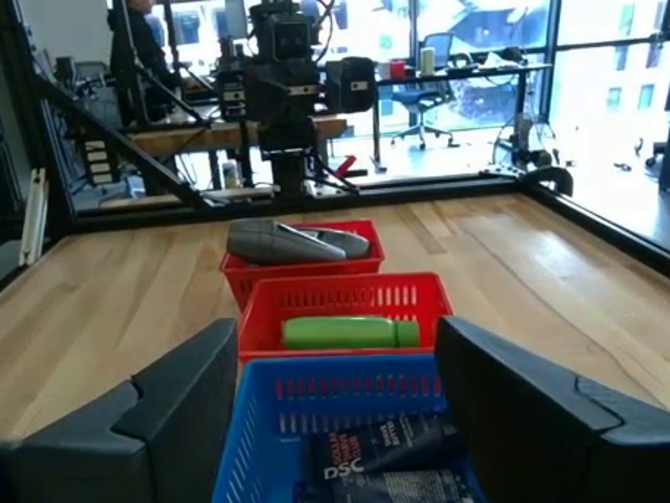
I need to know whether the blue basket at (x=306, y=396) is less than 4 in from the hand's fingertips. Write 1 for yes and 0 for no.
0
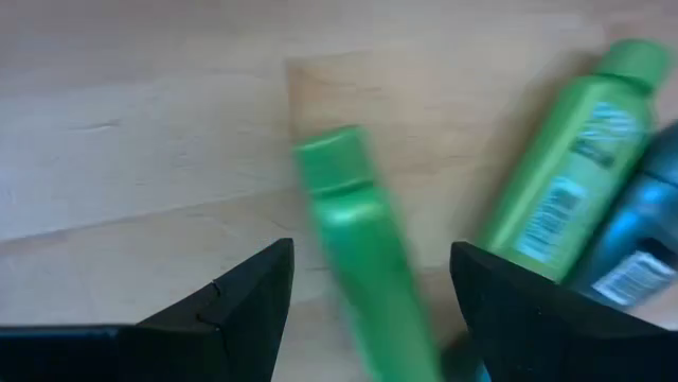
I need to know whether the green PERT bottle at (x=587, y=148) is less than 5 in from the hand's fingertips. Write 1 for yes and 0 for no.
1
